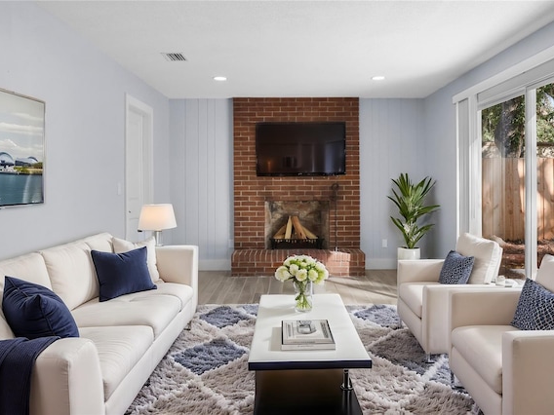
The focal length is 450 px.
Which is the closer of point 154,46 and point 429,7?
point 429,7

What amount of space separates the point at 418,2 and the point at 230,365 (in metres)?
2.84

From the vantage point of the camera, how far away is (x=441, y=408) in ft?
8.14

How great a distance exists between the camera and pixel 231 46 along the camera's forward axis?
160 inches

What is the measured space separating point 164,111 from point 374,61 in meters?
3.14

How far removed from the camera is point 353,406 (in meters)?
2.19

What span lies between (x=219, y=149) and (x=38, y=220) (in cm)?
372

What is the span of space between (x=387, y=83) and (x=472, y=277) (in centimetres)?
302

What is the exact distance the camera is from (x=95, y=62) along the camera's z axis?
13.4 feet

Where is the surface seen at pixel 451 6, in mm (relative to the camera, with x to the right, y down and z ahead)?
(1240, -1434, 3157)

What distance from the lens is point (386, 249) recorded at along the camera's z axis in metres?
6.71

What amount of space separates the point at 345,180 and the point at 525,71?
310 centimetres

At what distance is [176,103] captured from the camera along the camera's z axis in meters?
6.62

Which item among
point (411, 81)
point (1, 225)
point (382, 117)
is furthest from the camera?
point (382, 117)

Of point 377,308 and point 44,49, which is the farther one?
point 377,308

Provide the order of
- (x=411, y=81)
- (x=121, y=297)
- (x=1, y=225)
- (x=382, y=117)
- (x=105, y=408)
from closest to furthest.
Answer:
(x=105, y=408), (x=1, y=225), (x=121, y=297), (x=411, y=81), (x=382, y=117)

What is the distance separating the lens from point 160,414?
2.49 metres

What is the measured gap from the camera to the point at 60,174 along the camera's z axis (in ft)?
11.4

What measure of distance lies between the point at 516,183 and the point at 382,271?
277cm

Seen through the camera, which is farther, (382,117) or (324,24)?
(382,117)

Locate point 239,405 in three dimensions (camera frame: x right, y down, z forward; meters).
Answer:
(-0.21, 1.13, 2.54)

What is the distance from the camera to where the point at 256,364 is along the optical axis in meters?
2.21

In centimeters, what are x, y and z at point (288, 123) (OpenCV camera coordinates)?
(16, -123, 652)
